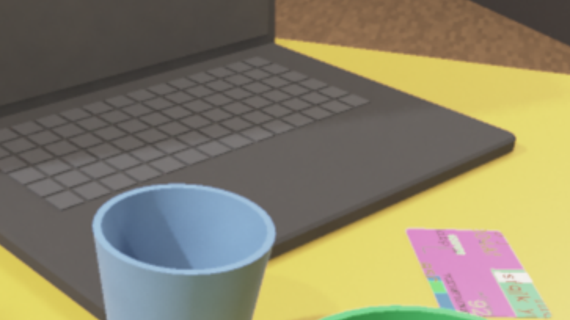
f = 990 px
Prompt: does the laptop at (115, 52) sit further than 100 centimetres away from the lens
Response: no

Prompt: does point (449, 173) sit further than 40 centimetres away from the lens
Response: yes

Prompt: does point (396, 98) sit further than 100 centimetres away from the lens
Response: no

